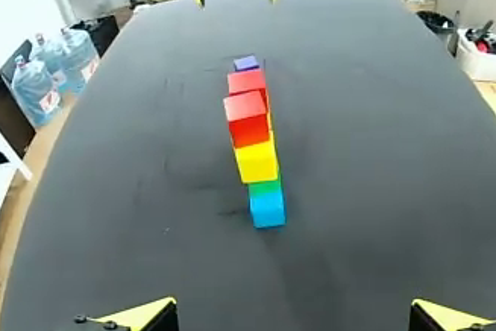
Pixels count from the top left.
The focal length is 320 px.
The red cube located at column 244, row 111 is approximately 29 mm in width.
Between the purple cube located at column 249, row 63 and the yellow cube located at column 255, row 158, the one lying at greater depth is the purple cube.
